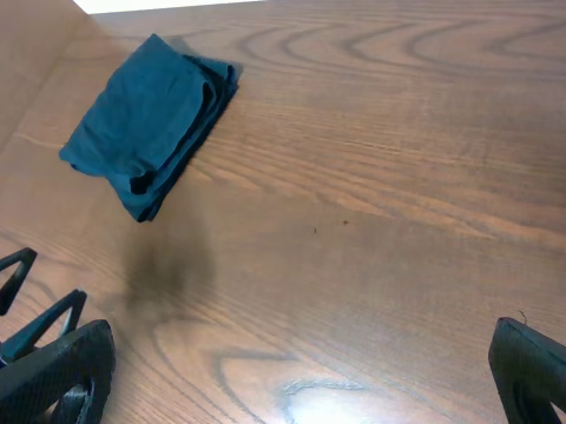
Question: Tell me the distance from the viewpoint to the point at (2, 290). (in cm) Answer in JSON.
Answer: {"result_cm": 41.3}

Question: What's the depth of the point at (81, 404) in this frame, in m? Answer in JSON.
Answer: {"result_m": 0.085}

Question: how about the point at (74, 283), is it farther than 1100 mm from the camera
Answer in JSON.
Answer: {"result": false}

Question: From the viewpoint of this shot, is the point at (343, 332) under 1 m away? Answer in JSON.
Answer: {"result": true}

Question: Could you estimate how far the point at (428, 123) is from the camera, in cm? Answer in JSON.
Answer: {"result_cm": 45.2}

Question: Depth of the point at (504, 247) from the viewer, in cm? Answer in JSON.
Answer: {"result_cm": 36.9}

